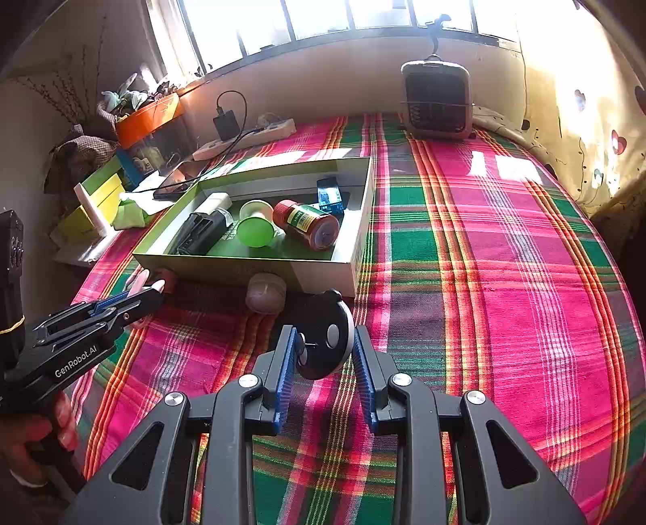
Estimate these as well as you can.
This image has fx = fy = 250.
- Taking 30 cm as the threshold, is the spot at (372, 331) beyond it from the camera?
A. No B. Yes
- A
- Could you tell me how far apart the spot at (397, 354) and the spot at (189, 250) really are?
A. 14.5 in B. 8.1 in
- B
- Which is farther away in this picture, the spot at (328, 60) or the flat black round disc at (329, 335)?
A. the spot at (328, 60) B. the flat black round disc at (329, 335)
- A
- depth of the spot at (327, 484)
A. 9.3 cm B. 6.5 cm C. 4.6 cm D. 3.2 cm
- A
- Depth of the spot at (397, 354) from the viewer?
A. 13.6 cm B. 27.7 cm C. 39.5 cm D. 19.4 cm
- A
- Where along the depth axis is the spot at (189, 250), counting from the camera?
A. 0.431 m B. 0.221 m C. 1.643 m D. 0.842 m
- B
